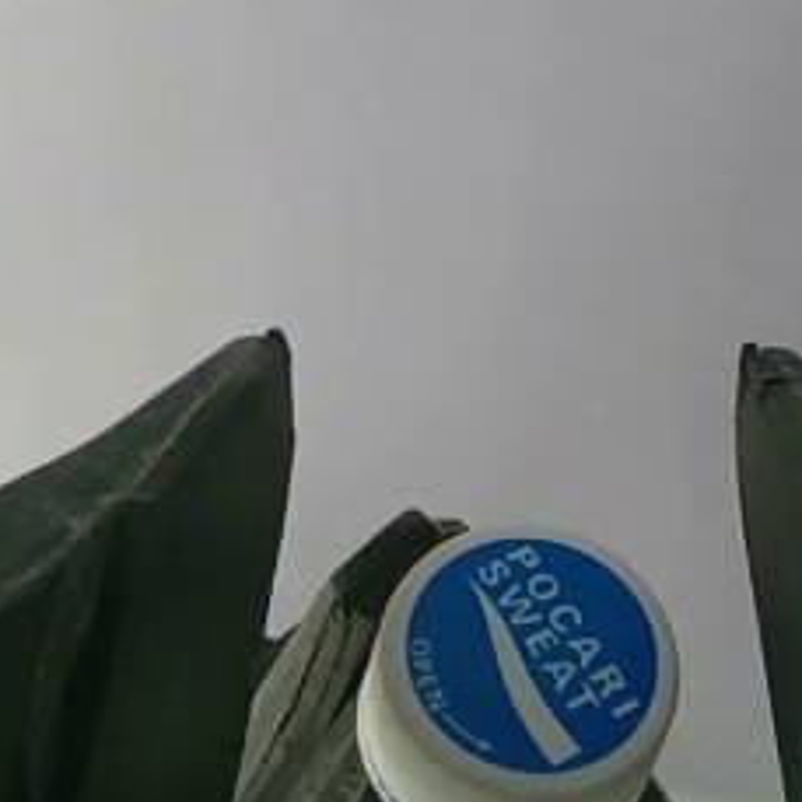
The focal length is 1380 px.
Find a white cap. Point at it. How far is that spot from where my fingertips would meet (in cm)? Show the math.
Where the fingertips would meet: at (504, 367), depth ≈ 14.9 cm
White cap: at (520, 684), depth ≈ 12.8 cm
Ahead = object depth − fingertip depth = 12.8 − 14.9 = -2.1 cm
Right of the fingertips ≈ 0.2 cm
Down from the fingertips ≈ 2.7 cm
Distance = √(ahead² + right² + down²) = √((-2.1)² + 0.2² + 2.7²) = 3.4 cm
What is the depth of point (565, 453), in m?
0.84
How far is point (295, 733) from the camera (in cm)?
15.9
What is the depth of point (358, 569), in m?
0.14
